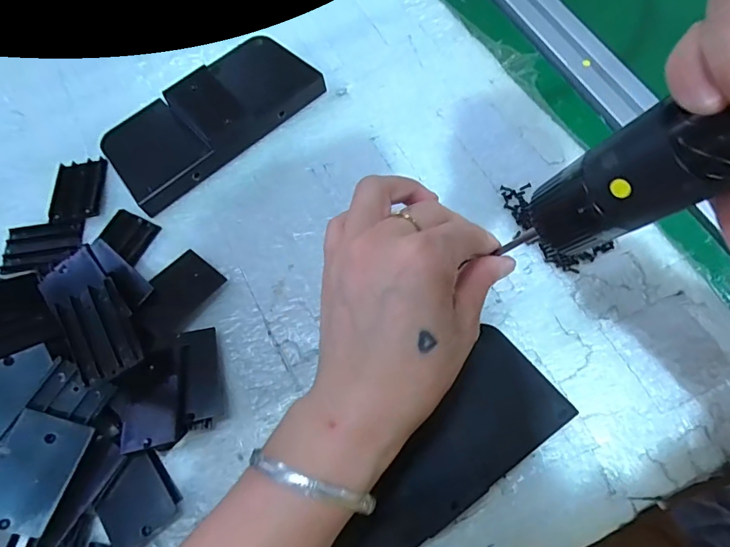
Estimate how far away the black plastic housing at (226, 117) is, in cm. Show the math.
Edges: (122, 182), (296, 56)
Actual size ≈ 16.3 cm
Apparent size = √((296 - 122)² + (182 - 56)²) = 215 px
Focal length ≈ 460 px
Distance = focal length × actual size / apparent size = 460 × 16.3 / 215 = 34.9 cm
